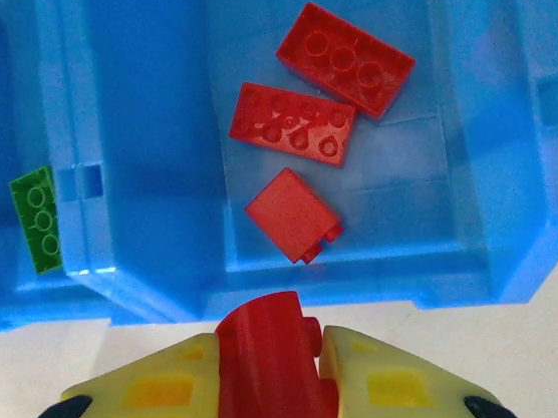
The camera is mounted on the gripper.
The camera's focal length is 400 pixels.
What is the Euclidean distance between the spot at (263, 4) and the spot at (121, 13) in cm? 10.2 cm.
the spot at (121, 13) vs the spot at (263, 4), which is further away The spot at (263, 4).
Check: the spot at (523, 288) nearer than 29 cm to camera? Yes.
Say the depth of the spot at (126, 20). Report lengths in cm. 16.0 cm.
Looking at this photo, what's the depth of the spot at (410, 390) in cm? 6.7 cm.
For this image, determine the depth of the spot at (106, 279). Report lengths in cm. 14.2 cm.
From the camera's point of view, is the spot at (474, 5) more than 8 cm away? Yes.
